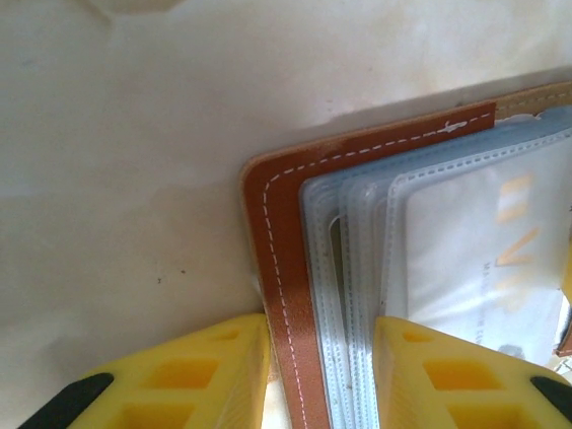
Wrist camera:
(1) hand lined up w/ the pale credit card at (487, 247) to within 0.02 m? Yes or no?
Solution: No
(2) Measured only along the gripper's pointing direction, how far away from the fingertips is the pale credit card at (487, 247)? I need it in m. Tell me briefly.
Solution: Approximately 0.006 m.
